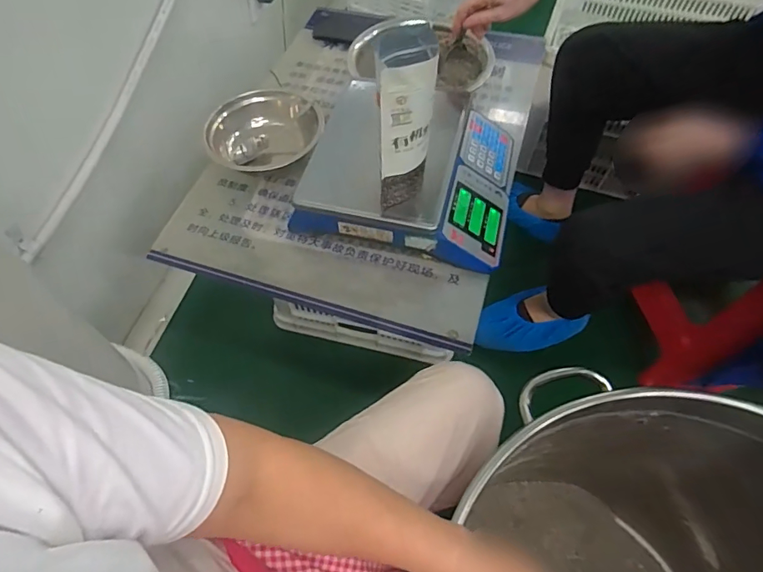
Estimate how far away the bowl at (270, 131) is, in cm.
88.0
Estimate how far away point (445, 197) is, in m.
0.722
